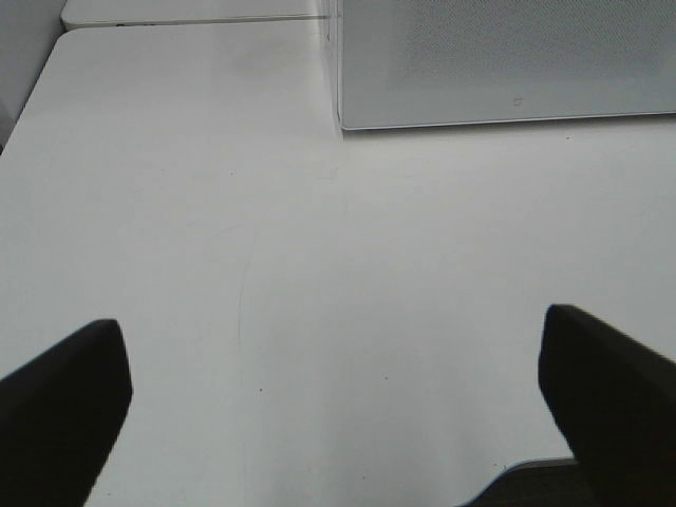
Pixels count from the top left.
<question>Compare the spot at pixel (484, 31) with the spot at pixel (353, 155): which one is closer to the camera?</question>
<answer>spot at pixel (484, 31)</answer>
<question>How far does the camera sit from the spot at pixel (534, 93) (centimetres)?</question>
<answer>52.4</answer>
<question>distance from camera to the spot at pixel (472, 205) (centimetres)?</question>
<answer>49.2</answer>
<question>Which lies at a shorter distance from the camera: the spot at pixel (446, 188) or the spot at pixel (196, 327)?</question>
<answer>spot at pixel (196, 327)</answer>
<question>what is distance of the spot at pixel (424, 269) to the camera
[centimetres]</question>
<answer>44.6</answer>
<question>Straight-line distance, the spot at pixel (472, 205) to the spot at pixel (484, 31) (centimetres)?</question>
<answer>15.5</answer>
